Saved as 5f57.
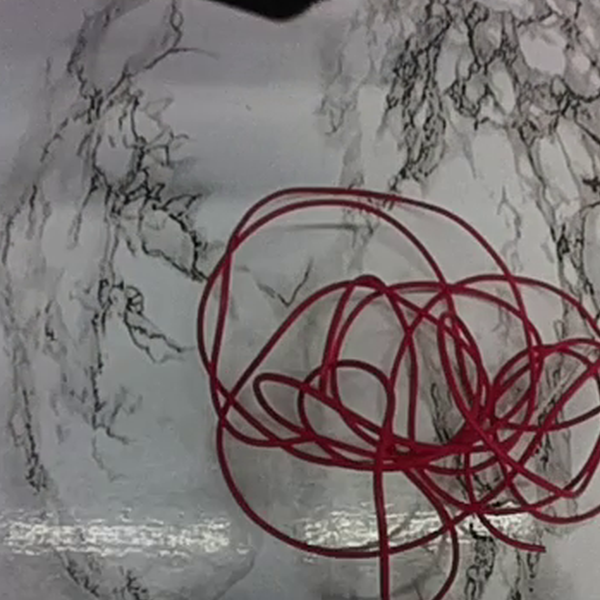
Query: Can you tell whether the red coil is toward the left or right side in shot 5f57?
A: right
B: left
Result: A: right
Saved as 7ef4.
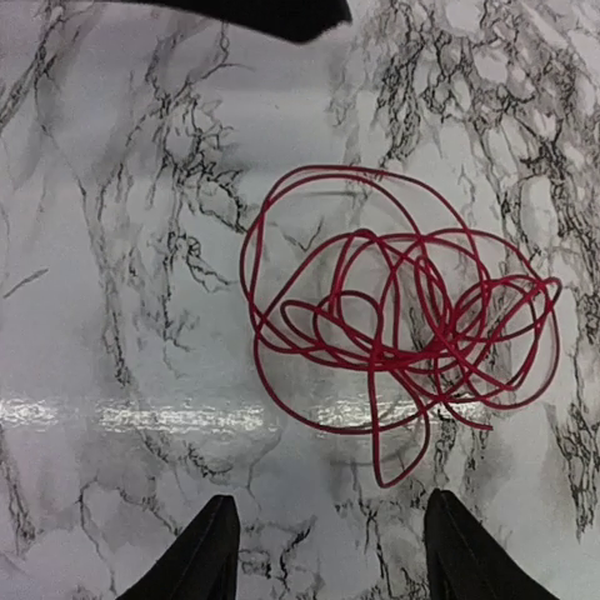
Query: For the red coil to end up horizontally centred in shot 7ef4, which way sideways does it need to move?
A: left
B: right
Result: A: left
